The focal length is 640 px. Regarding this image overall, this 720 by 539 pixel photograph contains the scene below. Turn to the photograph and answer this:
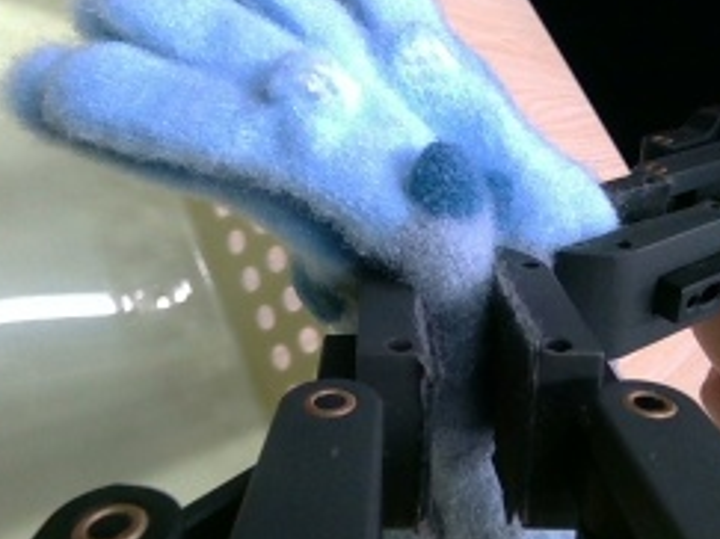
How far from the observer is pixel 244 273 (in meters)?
0.23

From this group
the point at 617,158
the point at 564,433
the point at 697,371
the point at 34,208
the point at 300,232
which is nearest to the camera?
the point at 564,433

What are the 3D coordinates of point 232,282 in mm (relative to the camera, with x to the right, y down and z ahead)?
(-46, 5, 236)

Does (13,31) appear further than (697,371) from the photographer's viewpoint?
No

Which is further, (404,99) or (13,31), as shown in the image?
(13,31)

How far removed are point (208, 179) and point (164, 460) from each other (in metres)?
0.14

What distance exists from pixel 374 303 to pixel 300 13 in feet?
0.15

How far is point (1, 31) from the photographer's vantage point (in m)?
0.23

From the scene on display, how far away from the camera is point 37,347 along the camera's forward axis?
19.5cm

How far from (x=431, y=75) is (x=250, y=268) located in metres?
0.14

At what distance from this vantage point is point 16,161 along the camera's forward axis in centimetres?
21.6

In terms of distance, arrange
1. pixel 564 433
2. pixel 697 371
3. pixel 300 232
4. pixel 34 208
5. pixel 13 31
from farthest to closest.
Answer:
pixel 697 371 → pixel 13 31 → pixel 34 208 → pixel 300 232 → pixel 564 433

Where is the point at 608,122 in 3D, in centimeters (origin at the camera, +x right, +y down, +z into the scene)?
(28.3, -16.7, 71.1)

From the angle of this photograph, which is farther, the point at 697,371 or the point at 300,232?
the point at 697,371

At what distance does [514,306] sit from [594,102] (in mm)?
710

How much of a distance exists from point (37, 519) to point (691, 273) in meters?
0.17

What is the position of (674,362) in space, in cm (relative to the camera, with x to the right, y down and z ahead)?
(25.2, 7.5, 50.1)

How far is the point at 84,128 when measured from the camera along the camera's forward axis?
0.08 meters

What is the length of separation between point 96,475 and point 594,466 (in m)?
0.16

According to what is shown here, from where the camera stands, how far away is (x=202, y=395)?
222 millimetres

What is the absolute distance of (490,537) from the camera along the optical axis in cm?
8.4

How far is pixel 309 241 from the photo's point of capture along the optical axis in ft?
0.31

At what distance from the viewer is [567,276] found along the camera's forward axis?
0.325ft
